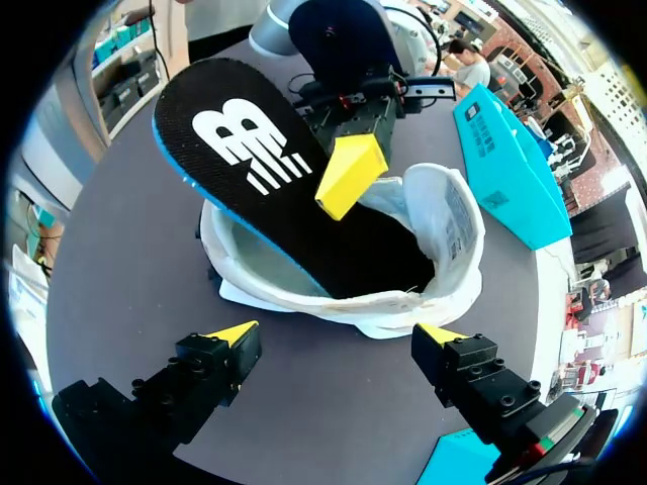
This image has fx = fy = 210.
estimated depth of the surface at x=198, y=214 - 19.2 cm.
the surface at x=194, y=258 camera depth - 17.9 cm.
the surface at x=227, y=207 or the surface at x=459, y=321 in front - The surface at x=227, y=207.
d(the surface at x=436, y=93, the surface at x=459, y=321) - 27.4 cm.
